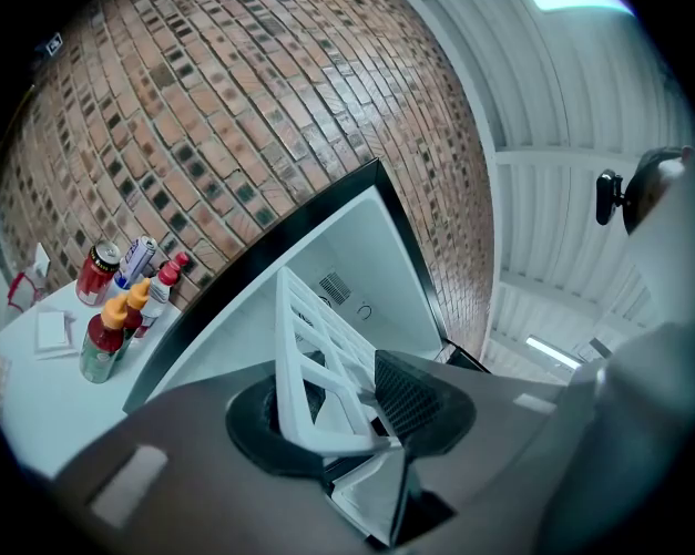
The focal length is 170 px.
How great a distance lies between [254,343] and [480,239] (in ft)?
4.76

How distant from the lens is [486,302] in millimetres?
1616

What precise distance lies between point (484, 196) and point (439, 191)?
1.998ft

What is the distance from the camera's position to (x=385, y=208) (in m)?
0.17

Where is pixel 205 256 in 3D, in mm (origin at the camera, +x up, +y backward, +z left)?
(54, -359, 371)

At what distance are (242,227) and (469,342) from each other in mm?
2518

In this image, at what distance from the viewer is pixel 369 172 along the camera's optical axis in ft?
0.48

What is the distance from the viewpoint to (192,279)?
35.6 cm

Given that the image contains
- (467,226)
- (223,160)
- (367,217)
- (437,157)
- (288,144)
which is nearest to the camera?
(367,217)

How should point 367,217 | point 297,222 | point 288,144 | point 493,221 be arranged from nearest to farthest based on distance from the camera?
point 297,222
point 367,217
point 288,144
point 493,221

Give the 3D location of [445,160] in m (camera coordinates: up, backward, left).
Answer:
(0.558, -0.632, -0.465)

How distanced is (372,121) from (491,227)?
1287 millimetres

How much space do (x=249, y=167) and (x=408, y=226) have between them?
415 millimetres

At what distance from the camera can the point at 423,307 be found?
261mm

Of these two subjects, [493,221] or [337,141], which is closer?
[337,141]

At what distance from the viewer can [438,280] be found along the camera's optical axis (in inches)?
35.15

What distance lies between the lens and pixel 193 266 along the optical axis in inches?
13.72

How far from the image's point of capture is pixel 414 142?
52.9cm

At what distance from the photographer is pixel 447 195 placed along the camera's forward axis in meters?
0.71

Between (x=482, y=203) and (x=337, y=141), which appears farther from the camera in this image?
(x=482, y=203)

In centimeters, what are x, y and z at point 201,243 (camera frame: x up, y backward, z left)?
(8.7, -34.4, 37.5)

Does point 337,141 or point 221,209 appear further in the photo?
point 337,141

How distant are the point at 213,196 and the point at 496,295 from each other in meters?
2.77
